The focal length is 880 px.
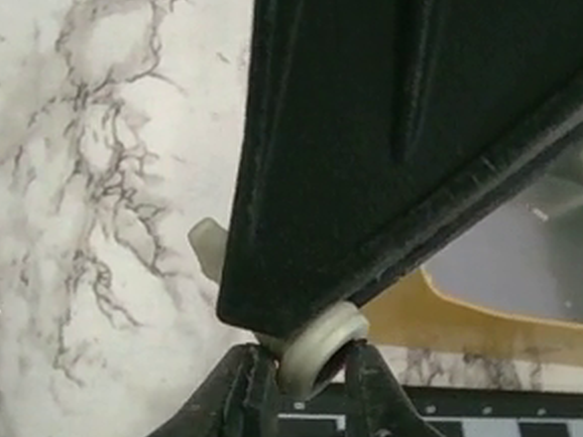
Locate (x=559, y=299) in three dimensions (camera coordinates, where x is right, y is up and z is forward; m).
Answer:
(0.143, -0.043, 0.456)

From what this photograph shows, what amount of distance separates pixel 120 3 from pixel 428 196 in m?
0.304

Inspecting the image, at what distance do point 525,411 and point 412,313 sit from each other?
0.081 metres

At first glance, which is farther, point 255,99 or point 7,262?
point 7,262

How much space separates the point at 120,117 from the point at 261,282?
0.251 m

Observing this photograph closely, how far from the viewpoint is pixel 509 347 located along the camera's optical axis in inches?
15.82

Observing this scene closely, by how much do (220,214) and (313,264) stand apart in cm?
24.5

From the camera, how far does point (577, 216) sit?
0.496 m

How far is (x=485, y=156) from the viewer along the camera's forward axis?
12.0 centimetres

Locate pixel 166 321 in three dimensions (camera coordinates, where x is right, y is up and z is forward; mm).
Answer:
(-47, -39, 336)

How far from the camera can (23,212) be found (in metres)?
0.327

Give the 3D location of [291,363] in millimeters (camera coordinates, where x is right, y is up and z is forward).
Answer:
(0, -22, 134)

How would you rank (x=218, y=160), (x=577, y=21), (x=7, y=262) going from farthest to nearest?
(x=218, y=160), (x=7, y=262), (x=577, y=21)

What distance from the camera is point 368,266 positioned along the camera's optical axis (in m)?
0.127

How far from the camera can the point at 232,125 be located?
398 millimetres

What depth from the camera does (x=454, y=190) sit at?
0.400ft

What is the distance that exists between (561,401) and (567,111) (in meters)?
0.319

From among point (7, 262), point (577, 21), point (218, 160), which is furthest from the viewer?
point (218, 160)

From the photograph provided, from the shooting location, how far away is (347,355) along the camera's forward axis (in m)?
0.135

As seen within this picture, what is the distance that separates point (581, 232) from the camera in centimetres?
49.0
